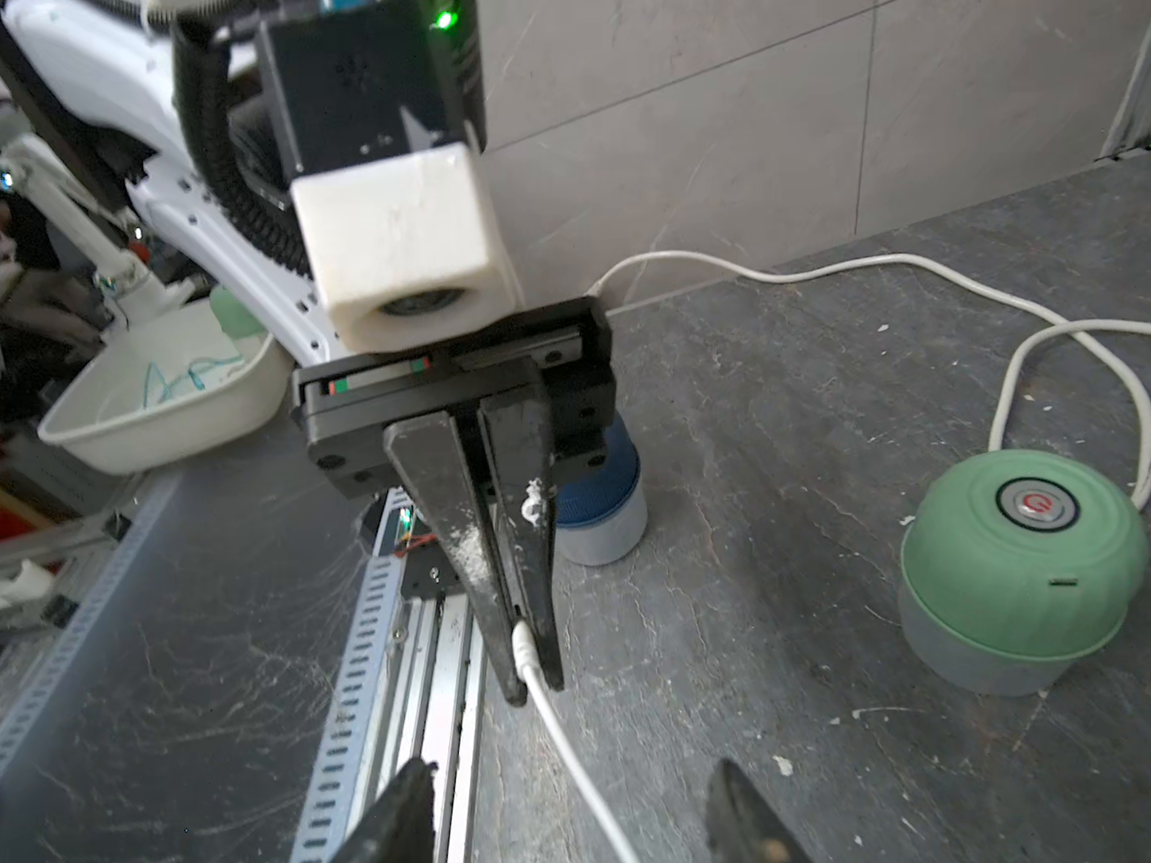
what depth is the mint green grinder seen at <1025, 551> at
0.228 metres
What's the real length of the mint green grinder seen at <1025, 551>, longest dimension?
0.121 metres
